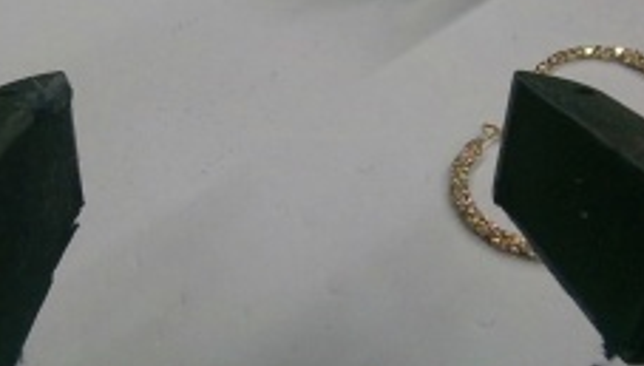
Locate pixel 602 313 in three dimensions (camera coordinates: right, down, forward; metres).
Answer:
(0.039, 0.018, 0.091)

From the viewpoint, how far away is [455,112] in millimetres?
195

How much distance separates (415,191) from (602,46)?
88 millimetres

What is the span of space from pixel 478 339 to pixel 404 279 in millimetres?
22

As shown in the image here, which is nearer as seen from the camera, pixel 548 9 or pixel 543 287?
pixel 543 287

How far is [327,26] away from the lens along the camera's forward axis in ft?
0.735

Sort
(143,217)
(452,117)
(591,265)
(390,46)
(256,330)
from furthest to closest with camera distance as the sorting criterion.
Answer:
1. (390,46)
2. (452,117)
3. (143,217)
4. (256,330)
5. (591,265)

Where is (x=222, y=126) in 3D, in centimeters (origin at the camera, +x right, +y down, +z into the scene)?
(-3.2, -1.8, 19.5)

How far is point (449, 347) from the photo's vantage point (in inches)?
5.86

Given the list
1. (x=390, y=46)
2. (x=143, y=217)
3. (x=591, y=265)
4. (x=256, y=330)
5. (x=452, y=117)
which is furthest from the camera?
(x=390, y=46)

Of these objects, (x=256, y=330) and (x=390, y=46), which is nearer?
(x=256, y=330)

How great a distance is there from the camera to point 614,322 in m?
0.089

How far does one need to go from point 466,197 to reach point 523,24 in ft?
0.264

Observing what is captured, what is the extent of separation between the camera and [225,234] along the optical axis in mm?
169

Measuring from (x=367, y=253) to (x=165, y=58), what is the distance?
0.107 m

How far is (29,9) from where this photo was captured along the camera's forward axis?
24.0 centimetres

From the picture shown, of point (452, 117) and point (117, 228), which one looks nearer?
point (117, 228)

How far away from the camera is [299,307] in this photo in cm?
15.6

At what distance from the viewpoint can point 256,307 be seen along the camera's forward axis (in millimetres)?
156

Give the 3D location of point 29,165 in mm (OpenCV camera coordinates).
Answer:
(-43, -2, 86)

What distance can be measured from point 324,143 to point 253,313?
5.9cm

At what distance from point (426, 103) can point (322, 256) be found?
0.212 feet

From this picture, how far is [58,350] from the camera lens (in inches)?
5.87
